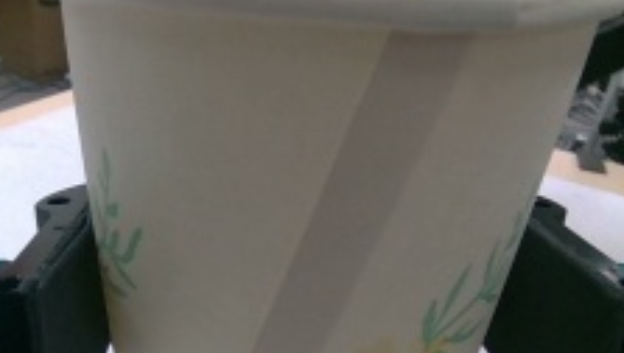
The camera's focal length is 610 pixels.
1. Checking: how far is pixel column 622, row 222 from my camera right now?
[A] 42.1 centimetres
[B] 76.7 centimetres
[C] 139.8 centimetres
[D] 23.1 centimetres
A
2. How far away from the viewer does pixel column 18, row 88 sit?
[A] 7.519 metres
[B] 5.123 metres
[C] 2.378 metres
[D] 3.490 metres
C
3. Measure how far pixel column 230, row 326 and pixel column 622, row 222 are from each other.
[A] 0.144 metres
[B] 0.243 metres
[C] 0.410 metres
C
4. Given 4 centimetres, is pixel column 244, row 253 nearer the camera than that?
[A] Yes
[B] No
B
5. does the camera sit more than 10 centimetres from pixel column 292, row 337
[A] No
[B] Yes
A
